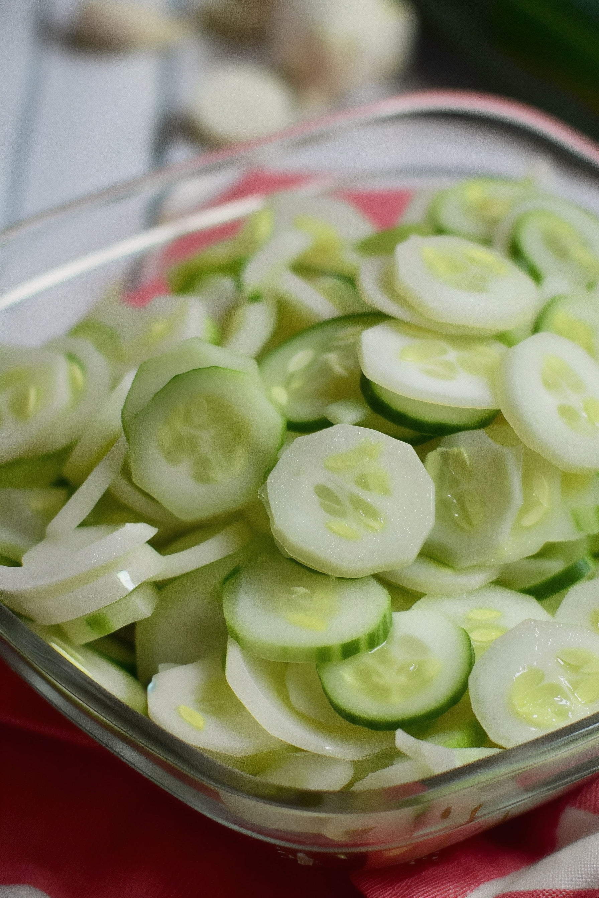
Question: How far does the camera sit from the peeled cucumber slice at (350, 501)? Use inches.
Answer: The peeled cucumber slice at (350, 501) sits about 12.5 inches away.

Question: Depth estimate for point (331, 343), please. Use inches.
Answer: Its depth is about 14.0 inches.

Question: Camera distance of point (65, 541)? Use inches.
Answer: Close to 12.9 inches.

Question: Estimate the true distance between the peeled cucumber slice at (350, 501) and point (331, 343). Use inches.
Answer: About 2.2 inches apart.

